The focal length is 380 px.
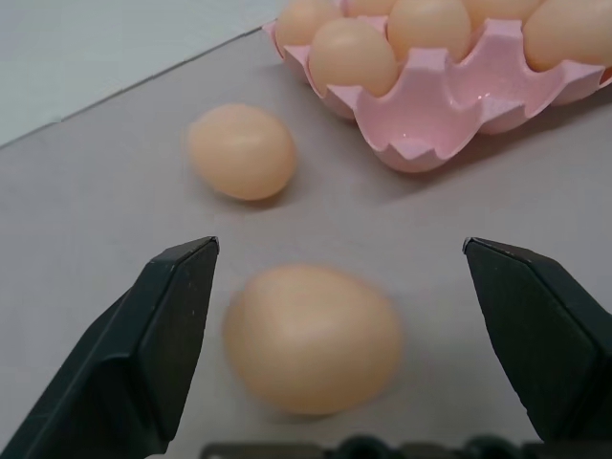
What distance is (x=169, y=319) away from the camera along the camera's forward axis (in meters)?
0.068

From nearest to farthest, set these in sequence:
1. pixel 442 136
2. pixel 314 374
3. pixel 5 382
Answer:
pixel 314 374
pixel 5 382
pixel 442 136

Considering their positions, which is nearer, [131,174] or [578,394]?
[578,394]

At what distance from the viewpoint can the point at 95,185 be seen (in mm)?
170

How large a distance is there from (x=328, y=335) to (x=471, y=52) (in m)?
0.159

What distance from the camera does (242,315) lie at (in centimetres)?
10.2

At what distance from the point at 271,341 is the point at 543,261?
0.064 meters

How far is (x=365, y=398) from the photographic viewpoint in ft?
0.330

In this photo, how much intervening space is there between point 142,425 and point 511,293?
3.03 inches

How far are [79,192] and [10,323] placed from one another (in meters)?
0.064

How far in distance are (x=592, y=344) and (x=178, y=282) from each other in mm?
72

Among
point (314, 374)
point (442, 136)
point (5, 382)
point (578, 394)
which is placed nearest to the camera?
point (578, 394)

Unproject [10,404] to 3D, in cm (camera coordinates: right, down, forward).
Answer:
(-8.8, 5.2, 11.0)

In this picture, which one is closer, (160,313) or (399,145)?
(160,313)

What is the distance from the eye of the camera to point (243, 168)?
14.3 cm

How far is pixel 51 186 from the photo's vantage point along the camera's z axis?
171 millimetres

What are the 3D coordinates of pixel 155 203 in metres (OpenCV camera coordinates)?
(-0.065, -0.012, 0.161)

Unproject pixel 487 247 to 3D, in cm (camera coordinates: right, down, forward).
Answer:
(4.4, 0.4, 9.2)

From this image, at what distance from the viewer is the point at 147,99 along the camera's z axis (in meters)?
0.214

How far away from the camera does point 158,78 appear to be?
22.8 cm

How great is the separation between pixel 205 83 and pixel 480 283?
0.195m

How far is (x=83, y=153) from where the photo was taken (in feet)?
0.608

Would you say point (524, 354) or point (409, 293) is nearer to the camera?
point (524, 354)
